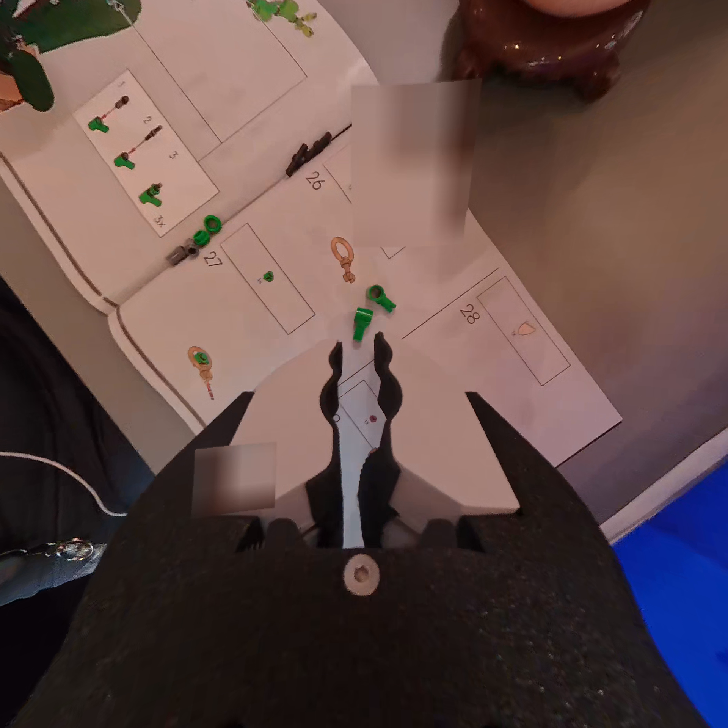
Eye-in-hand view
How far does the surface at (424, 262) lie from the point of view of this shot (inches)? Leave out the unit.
5.9
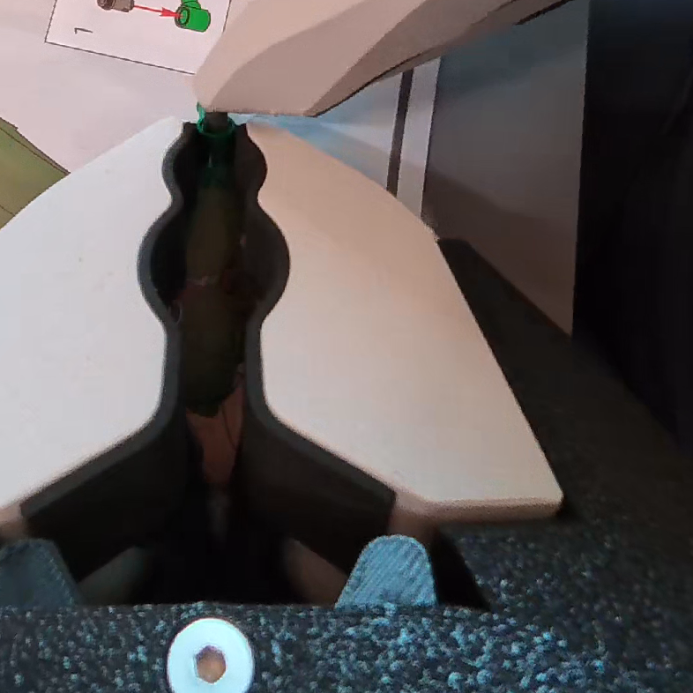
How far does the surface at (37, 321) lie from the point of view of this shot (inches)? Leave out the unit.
3.1
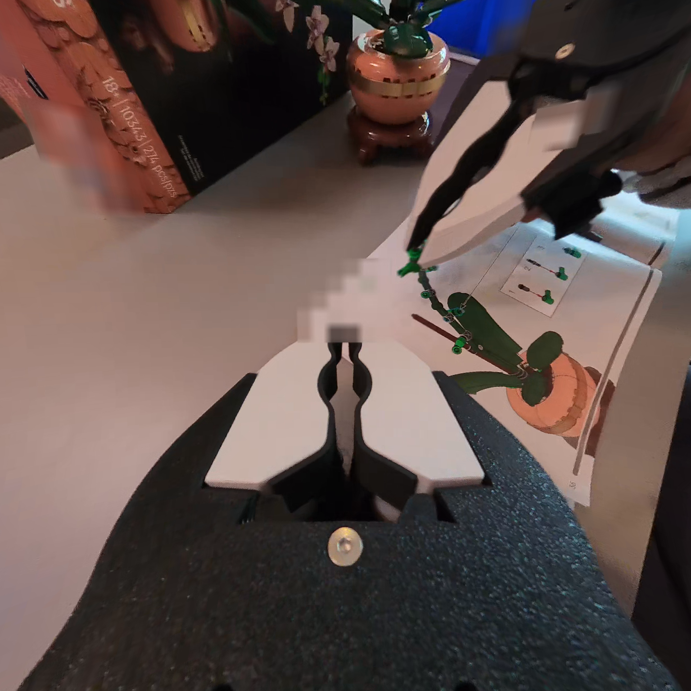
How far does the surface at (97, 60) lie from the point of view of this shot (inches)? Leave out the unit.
6.5
